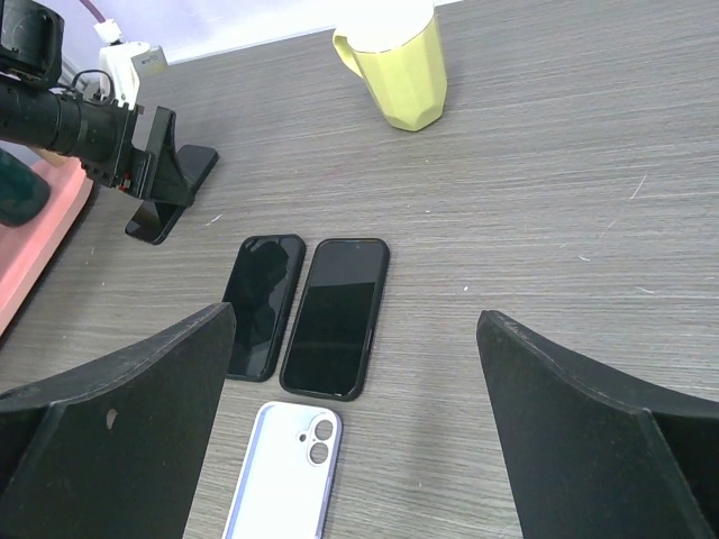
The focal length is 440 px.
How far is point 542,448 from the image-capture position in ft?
0.321

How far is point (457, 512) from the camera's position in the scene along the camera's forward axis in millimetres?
295

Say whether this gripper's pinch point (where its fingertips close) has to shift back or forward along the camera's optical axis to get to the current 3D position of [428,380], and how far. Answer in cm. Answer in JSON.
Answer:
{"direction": "forward", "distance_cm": 19.4}

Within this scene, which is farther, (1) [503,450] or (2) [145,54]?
(2) [145,54]

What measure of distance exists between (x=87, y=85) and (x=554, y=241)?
1.562ft

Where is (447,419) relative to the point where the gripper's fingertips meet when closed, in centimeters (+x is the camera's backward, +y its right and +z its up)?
(-17.6, 6.7, -9.4)

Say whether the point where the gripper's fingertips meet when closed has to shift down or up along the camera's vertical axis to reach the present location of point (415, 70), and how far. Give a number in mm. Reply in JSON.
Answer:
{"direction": "up", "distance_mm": 198}

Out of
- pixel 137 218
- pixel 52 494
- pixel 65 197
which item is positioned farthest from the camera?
pixel 65 197

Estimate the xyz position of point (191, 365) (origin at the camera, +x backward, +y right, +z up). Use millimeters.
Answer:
(-116, -45, -26)

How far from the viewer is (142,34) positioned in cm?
73.6

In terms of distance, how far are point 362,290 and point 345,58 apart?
0.840ft

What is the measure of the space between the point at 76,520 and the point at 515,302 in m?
0.325

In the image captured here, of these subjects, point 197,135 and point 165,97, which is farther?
point 165,97

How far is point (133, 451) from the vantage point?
87 millimetres

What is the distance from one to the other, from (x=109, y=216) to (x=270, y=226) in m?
0.265

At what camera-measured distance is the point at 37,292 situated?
0.562 m

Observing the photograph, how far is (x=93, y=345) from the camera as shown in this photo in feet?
1.584

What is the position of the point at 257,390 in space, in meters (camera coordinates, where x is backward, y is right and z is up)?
(-0.390, -0.092, -0.108)

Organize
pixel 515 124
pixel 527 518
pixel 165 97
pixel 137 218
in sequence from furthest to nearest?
pixel 165 97
pixel 137 218
pixel 515 124
pixel 527 518

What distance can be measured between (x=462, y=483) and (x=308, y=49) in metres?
0.576

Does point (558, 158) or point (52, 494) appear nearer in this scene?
point (52, 494)

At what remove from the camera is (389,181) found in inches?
17.86

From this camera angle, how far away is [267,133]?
55.9 cm

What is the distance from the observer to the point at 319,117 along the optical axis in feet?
1.769

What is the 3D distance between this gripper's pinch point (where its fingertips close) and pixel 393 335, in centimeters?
22.7

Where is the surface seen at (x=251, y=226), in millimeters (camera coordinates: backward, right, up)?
(-489, -122, 48)

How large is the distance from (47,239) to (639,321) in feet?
2.163
